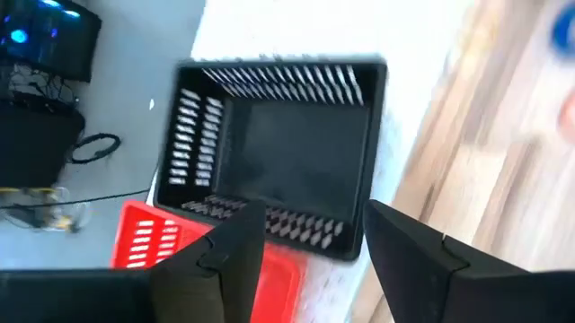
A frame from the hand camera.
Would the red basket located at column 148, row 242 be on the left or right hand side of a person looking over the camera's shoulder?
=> left
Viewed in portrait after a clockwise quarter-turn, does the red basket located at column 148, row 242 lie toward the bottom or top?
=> top
